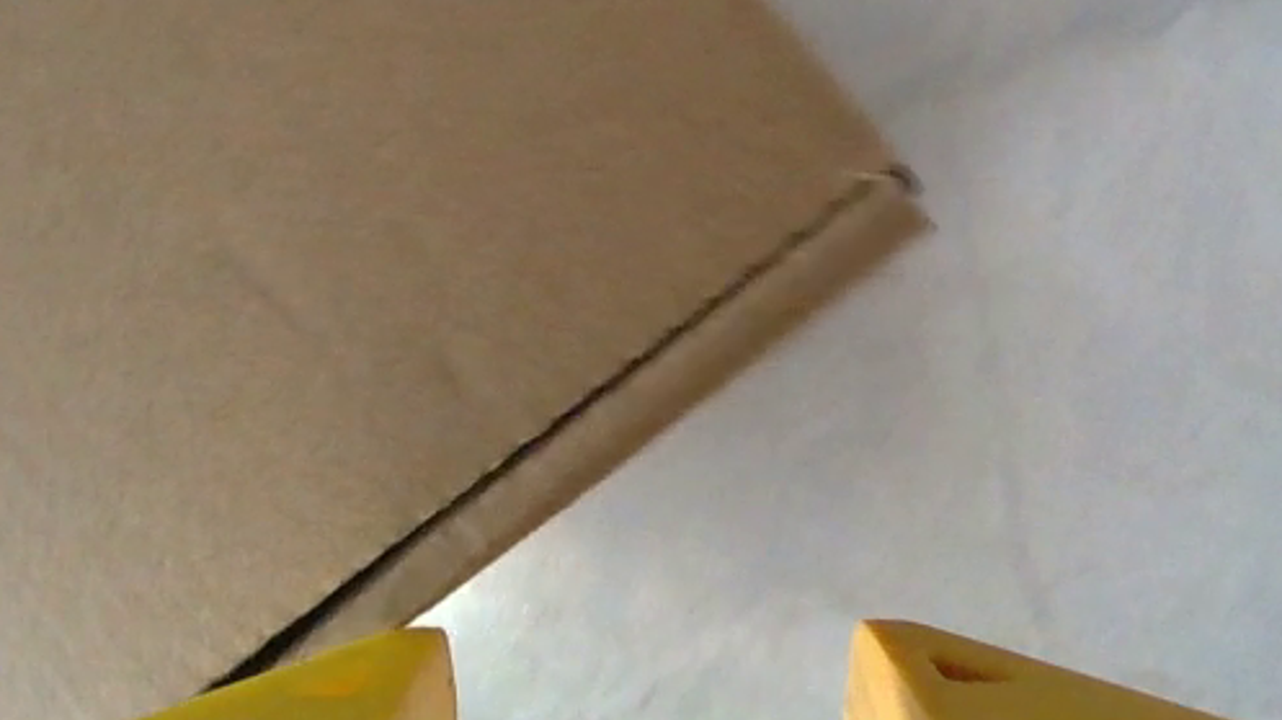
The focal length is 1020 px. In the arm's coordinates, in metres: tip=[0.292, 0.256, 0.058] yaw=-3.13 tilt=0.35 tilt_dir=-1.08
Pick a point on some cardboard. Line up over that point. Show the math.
Cardboard: pixel (318, 150)
Spot straight below the gripper: (701, 503)
Gap right in the picture ≈ -0.043 m
Gap up in the picture ≈ 0.049 m
Picture right, in the arm's axes = (cos(yaw), sin(yaw)) = (cos(-3.13), sin(-3.13)) = (-1.000, -0.012)
Picture up, in the arm's axes = (-sin(yaw), cos(yaw)) = (0.012, -1.000)
Move = gap right × picture right + gap up × picture up = -0.043 × (-1.000, -0.012) + 0.049 × (0.012, -1.000) = (0.044, -0.048) m
Goal = tip + move = (0.292, 0.256) + (0.044, -0.048) = (0.336, 0.208) m
Distance to move = √(0.044² + (-0.048)²) = 0.065 m
Lined up already (within 0.02 m)? 0.065 ≥ 0.02, so no
